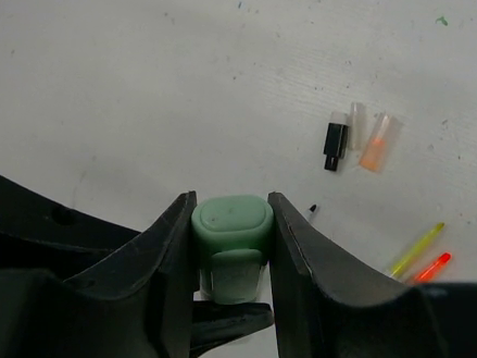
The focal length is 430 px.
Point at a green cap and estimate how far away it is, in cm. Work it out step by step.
Location: (231, 226)
Edge pixels: (199, 249), (268, 249)
Size in the image = 268 - 199 = 69 px
Real size ~ 1.9 cm
Depth = focal length * real size / size in the image = 430 * 1.9 / 69 = 11.8 cm
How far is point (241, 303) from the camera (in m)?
0.151
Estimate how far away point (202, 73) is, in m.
0.370
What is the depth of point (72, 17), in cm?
45.9
